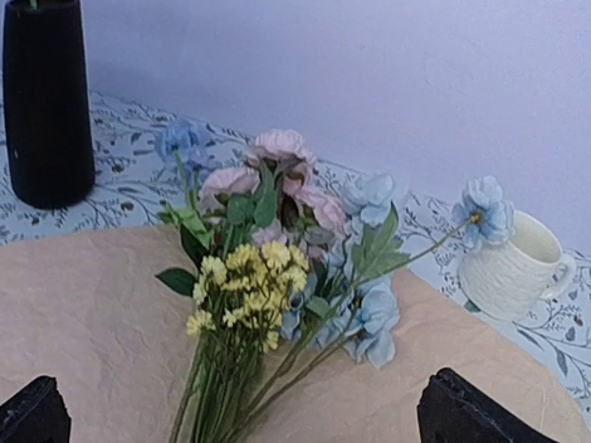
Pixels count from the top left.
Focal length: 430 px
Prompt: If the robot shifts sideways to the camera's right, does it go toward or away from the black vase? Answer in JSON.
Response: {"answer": "away from"}

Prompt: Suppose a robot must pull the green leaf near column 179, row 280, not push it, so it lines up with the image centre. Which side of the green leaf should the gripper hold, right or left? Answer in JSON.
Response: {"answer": "right"}

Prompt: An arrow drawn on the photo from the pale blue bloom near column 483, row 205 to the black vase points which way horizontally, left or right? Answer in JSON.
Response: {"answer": "left"}

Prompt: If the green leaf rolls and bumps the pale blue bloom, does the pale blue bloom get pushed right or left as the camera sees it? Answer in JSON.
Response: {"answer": "right"}

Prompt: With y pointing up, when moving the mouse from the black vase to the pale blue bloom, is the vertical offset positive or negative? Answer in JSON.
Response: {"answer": "negative"}

